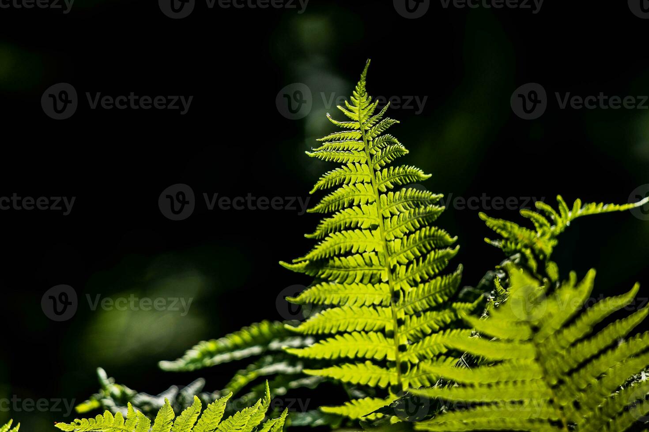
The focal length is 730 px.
how far away is point [401, 293] from the fern stem near [385, 249]
(in m) Roughly is fine.
0.04m
What's the depth to point [546, 304] in m? Roughly is fine.
0.53m
Depth reading at the fern stem near [385, 249] in m? Roughly is fine.
0.65m
what depth is point [310, 265] at
(in m) Roughly is fine.
0.65m
what depth is point [369, 137] at
(in m) Roughly is fine.
0.65m
